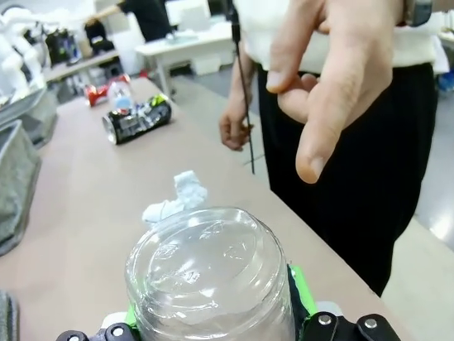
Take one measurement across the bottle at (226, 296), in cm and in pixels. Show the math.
Actual size ≈ 6.3 cm
Opposite edges: (133, 307), (289, 289)
Size in the image = √((289 - 133)² + (307 - 289)²) = 157 px
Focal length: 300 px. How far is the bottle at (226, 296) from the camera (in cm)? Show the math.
Depth = focal length × actual size / size in the image = 300 × 6.3 / 157 = 12.0 cm
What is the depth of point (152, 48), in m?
1.608
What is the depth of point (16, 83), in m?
1.790
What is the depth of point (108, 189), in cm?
36.8
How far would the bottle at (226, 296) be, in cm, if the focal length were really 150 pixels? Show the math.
Depth = focal length × actual size / size in the image = 150 × 6.3 / 157 = 6.0 cm
